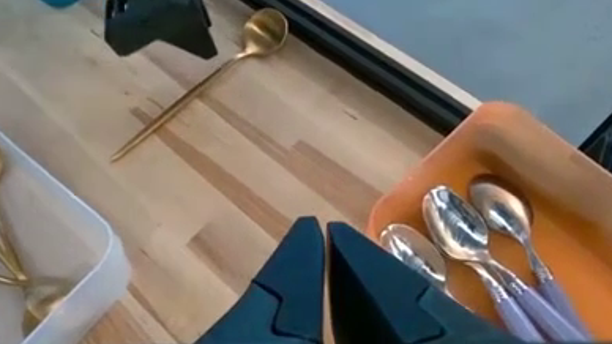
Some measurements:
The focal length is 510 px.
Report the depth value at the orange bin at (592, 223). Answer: ~0.328 metres
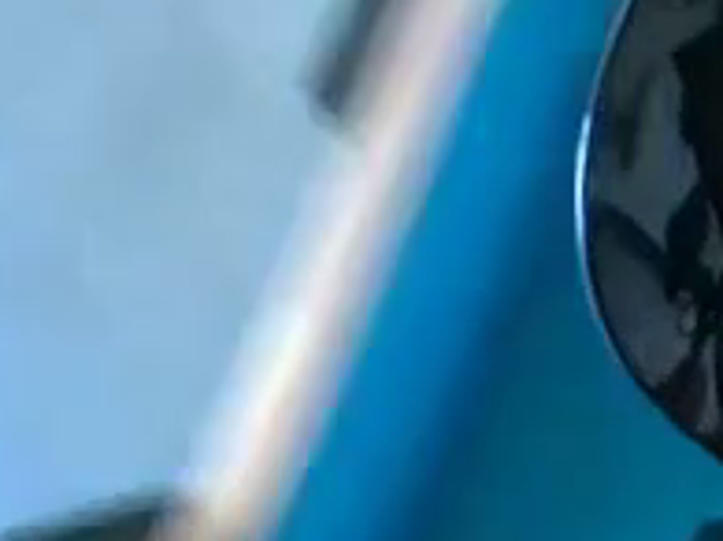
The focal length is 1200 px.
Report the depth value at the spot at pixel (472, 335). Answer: ~0.231 metres
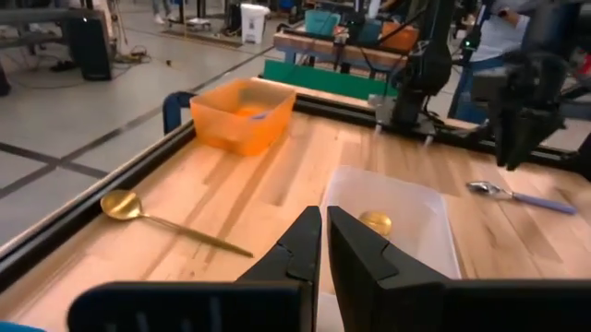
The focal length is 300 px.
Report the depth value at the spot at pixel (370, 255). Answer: ~0.068 metres
